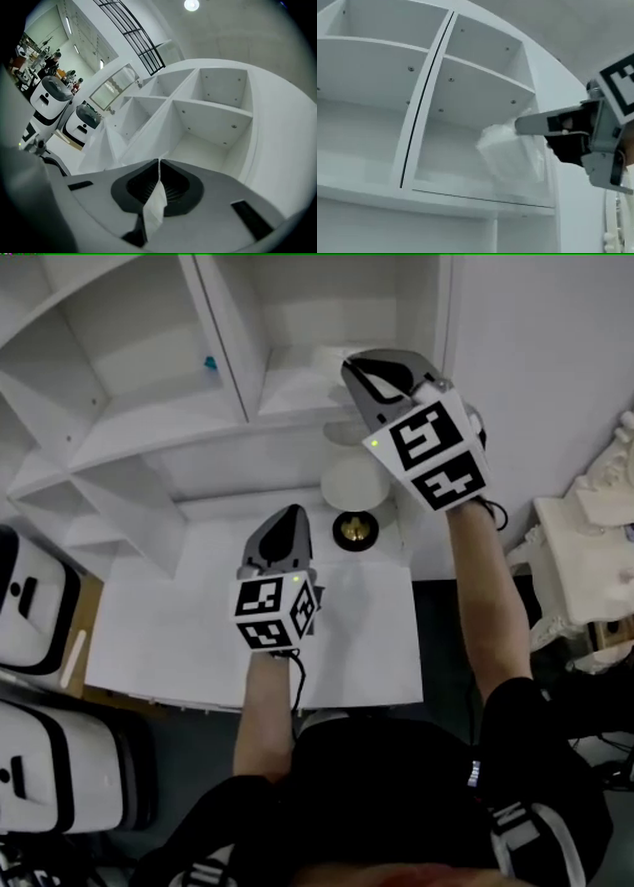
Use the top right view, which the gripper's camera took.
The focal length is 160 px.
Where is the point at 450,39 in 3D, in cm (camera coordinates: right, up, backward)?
(-9.7, 35.1, -62.9)

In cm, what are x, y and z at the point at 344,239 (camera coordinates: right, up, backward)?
(-35.9, -27.2, -27.3)

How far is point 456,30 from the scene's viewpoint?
0.605m

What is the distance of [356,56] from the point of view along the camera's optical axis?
14.05 inches

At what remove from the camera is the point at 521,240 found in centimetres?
31.8

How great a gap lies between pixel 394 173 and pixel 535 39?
3576 mm

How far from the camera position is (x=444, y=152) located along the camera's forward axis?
51.3cm

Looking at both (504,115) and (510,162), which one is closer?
(510,162)

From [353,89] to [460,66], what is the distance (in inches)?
13.54

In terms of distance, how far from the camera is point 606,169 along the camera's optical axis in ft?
0.524

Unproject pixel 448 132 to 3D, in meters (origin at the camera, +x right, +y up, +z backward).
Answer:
(-0.095, -0.018, -0.557)

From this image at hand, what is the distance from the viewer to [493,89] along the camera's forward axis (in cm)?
44.6

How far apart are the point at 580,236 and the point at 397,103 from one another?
0.945 metres

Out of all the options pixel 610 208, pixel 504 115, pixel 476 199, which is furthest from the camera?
pixel 610 208

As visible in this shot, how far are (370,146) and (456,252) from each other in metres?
0.419

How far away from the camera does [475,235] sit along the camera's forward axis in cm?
41.0

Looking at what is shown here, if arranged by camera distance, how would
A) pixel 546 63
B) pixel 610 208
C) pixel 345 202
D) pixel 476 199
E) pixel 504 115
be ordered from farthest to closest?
pixel 546 63 > pixel 610 208 > pixel 504 115 > pixel 345 202 > pixel 476 199

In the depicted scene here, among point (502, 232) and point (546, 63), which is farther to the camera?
point (546, 63)

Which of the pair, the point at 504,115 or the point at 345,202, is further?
the point at 504,115

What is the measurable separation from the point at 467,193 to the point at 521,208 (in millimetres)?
104

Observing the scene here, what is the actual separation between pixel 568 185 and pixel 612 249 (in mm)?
500

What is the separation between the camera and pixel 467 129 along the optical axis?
1.961 feet

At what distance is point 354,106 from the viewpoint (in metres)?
0.483
